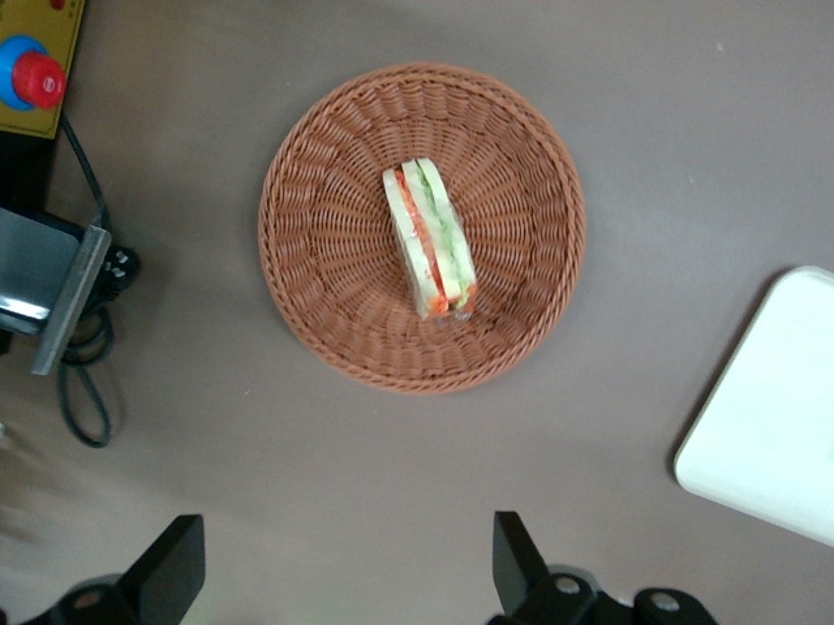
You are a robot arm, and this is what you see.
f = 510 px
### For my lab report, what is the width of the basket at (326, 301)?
29.0 cm

